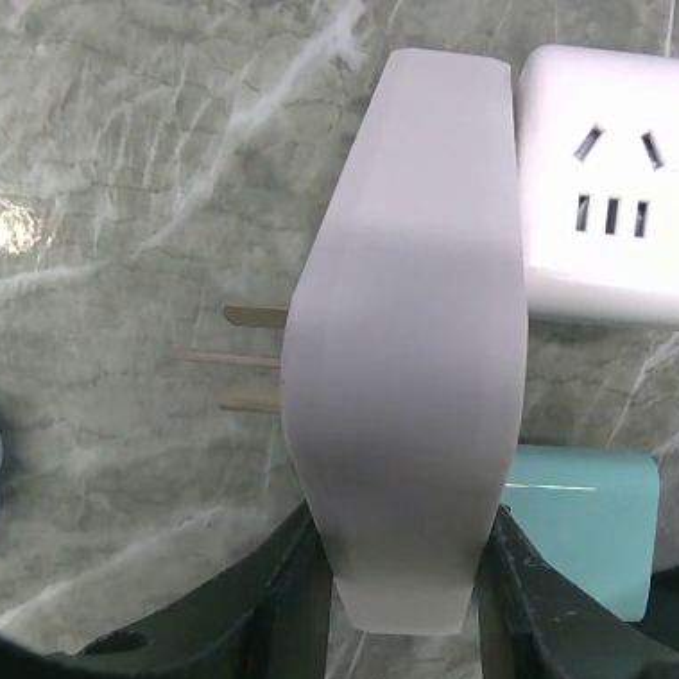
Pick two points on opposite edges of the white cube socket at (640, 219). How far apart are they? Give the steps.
True span ≈ 5.5 cm
Endpoints: (629, 320), (658, 57)
Span in the image = √((658 - 629)² + (320 - 57)²) = 265 px
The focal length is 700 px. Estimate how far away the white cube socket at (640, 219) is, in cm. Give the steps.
Depth = focal length · true span / span in the image = 700 · 5.5 / 265 = 14.5 cm
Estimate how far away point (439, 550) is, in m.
0.123
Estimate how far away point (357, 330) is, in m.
0.093
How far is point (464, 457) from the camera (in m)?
0.099
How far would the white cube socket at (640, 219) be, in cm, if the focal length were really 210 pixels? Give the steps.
Depth = focal length · true span / span in the image = 210 · 5.5 / 265 = 4.4 cm
